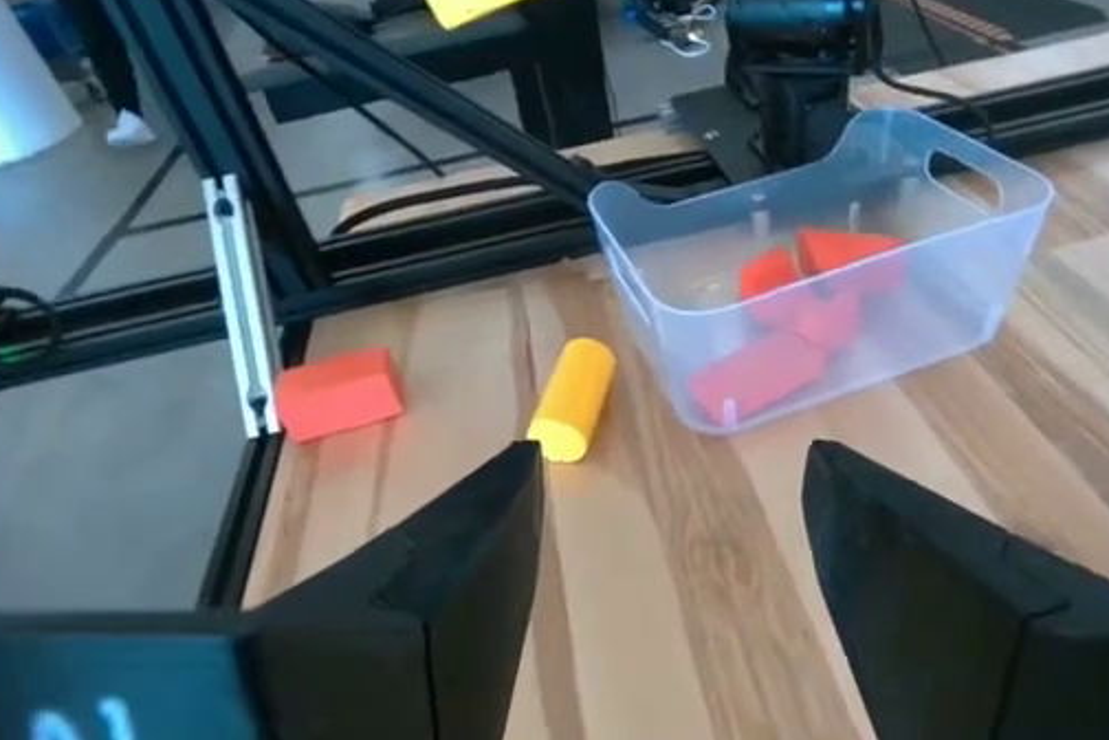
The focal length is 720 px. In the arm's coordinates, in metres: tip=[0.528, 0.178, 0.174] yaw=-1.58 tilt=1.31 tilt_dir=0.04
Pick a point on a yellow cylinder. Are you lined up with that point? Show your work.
Yellow cylinder: pixel (571, 393)
Spot straight below the gripper: below the picture
Error right in the picture: about -0.056 m
Error up in the picture: about 0.193 m
Picture right, in the arm's axes = (cos(yaw), sin(yaw)) = (cos(-1.58), sin(-1.58)) = (-0.009, -1.000)
Picture up, in the arm's axes = (-sin(yaw), cos(yaw)) = (1.000, -0.009)
Move = error right * picture right + error up * picture up = -0.056 * (-0.009, -1.000) + 0.193 * (1.000, -0.009) = (0.194, 0.054) m
Target = tip + move = (0.528, 0.178) + (0.194, 0.054) = (0.722, 0.232) m
Length of the move = sqrt(0.194^2 + 0.054^2) = 0.201 m
Lined up (within 0.02 m)? 0.201 >= 0.02, so no
